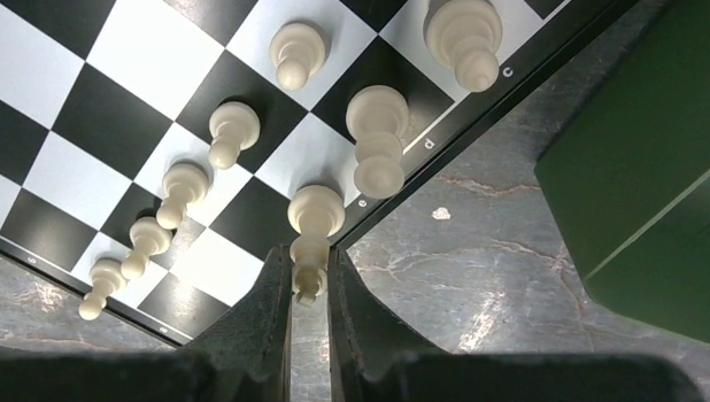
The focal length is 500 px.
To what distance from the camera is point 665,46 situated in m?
0.14

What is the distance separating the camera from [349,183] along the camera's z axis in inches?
6.71

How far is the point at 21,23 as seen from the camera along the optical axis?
0.14 meters

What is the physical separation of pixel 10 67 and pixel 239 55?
74mm

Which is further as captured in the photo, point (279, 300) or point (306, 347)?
point (306, 347)

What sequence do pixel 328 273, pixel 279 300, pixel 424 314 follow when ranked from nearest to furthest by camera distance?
pixel 279 300 → pixel 328 273 → pixel 424 314

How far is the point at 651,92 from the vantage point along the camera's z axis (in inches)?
5.53

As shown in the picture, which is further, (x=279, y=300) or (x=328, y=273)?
(x=328, y=273)

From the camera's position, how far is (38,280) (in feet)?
0.75

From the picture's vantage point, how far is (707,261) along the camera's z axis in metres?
0.18

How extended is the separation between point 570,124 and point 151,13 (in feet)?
0.46

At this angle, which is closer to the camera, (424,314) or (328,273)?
(328,273)

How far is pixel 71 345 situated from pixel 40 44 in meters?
0.18

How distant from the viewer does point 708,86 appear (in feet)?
0.41

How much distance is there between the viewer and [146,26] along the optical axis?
0.14m

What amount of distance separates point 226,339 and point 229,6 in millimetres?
96

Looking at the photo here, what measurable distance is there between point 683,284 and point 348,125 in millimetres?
115

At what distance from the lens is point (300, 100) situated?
152 mm

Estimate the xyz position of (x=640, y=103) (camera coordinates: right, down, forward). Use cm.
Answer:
(7.9, -2.7, 14.3)

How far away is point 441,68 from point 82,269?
0.16 metres

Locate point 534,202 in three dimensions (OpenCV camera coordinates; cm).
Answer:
(6.8, 0.1, 19.4)

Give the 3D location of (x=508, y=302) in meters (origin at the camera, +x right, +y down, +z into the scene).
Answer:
(0.068, 0.046, 0.227)

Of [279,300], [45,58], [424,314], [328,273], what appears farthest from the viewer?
[424,314]
